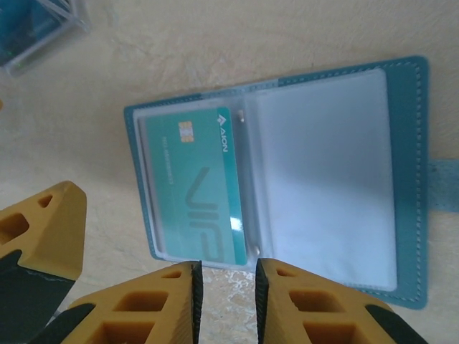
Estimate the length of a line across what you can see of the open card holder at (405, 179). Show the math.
True size: about 15.8 cm
Opposite edges: (137, 181), (427, 182)
Size in the image = sqrt((427 - 137)^2 + (182 - 181)^2) = 290 px
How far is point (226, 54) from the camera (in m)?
0.146
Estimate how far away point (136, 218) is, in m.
0.202
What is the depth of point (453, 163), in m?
0.110
